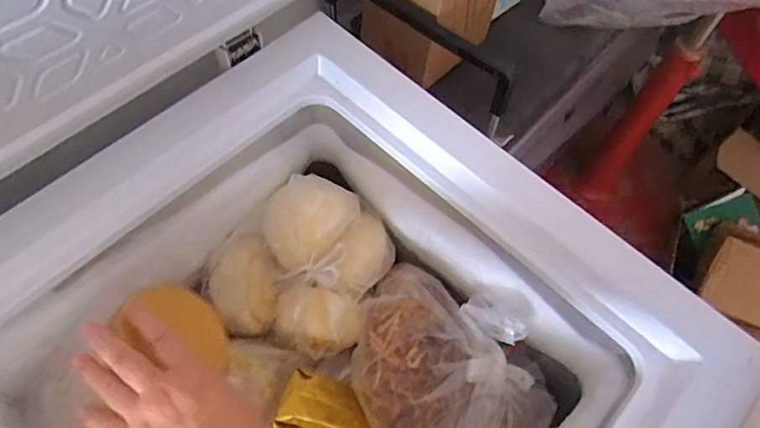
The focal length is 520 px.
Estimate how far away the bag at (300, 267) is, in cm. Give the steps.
Edge pixels: (318, 175), (240, 336)
Real size ≈ 19.5 cm
Size in the image = √((318 − 240)² + (336 − 175)²) = 179 px
Depth = focal length × real size / size in the image = 520 × 19.5 / 179 = 56.6 cm
